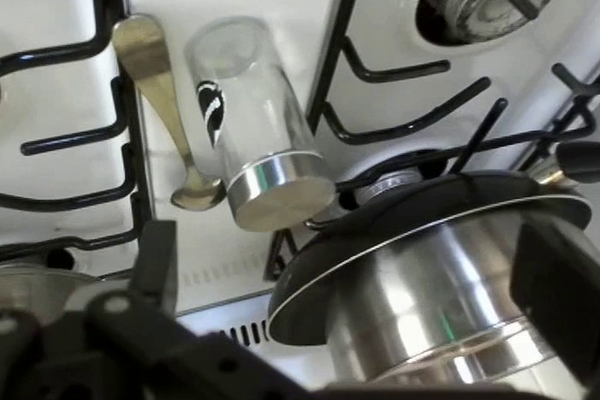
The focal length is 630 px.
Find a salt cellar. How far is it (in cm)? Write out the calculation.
Location: (262, 121)
Edges: (217, 22), (293, 225)
Apparent size = √((293 - 217)² + (225 - 22)²) = 217 px
True size ≈ 10.1 cm
Depth = focal length × true size / apparent size = 630 × 10.1 / 217 = 29.3 cm
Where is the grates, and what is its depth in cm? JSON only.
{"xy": [48, 55], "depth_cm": 24.5}
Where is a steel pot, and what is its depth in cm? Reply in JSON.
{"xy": [399, 293], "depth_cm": 38.2}
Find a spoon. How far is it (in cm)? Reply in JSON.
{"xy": [164, 95], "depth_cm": 31.7}
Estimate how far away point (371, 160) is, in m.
0.452
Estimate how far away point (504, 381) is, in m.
0.528
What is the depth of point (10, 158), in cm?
35.8
